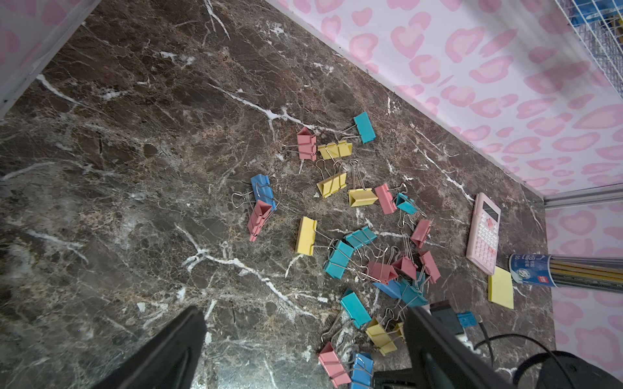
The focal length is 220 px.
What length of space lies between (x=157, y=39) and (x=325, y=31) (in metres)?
0.313

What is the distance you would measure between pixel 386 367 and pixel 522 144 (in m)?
0.618

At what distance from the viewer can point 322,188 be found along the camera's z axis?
0.353m

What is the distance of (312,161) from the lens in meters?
0.372

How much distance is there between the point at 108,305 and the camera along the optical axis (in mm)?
235

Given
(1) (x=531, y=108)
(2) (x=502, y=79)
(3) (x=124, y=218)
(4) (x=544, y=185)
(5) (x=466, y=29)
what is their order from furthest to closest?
(4) (x=544, y=185), (1) (x=531, y=108), (2) (x=502, y=79), (5) (x=466, y=29), (3) (x=124, y=218)

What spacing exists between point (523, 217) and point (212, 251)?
80.3cm

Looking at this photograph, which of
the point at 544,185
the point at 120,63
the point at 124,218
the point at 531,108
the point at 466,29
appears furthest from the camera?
the point at 544,185

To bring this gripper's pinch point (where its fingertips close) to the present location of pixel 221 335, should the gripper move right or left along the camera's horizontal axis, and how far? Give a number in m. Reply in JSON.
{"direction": "left", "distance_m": 0.102}

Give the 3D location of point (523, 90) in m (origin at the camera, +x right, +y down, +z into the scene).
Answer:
(0.457, -0.202, 0.454)

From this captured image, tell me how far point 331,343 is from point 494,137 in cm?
63.0

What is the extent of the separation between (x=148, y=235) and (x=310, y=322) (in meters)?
0.241

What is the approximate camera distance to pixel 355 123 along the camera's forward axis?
421 millimetres

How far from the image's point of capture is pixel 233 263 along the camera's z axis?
29.2 cm

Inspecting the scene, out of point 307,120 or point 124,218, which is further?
point 307,120

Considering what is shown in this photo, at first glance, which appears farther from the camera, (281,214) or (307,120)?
(307,120)

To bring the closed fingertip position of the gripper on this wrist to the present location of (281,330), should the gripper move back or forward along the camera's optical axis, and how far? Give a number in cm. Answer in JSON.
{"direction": "forward", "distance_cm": 20.5}

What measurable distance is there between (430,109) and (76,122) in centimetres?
65.7

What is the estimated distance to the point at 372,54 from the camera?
1.554 feet

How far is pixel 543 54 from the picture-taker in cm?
39.2

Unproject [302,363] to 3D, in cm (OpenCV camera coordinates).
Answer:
(-0.2, 22.1, 30.3)

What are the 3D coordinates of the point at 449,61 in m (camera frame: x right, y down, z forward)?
(0.296, -0.253, 0.445)

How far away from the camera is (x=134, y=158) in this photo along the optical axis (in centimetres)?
27.1

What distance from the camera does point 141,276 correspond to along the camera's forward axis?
0.823 ft

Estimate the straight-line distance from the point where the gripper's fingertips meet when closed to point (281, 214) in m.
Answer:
0.240

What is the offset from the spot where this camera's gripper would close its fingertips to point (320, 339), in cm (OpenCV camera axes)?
(2.3, 14.9, 22.4)

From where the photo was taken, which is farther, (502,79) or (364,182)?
(502,79)
